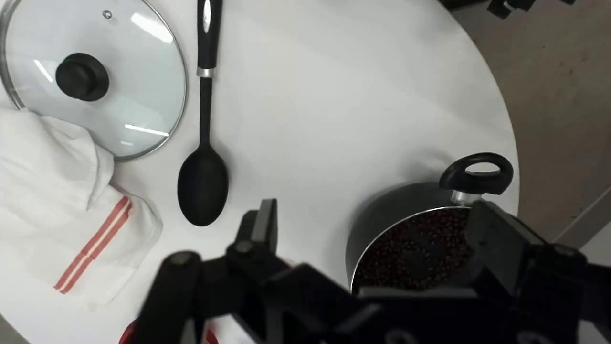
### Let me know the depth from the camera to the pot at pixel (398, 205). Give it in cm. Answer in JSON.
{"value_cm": 49.8}

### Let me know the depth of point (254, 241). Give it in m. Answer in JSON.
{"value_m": 0.122}

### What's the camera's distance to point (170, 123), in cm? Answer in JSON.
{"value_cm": 50.3}

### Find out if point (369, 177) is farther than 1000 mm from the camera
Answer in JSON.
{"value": false}

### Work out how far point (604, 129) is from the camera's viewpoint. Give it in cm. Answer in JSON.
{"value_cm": 109.2}

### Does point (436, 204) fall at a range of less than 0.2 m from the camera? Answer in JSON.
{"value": false}

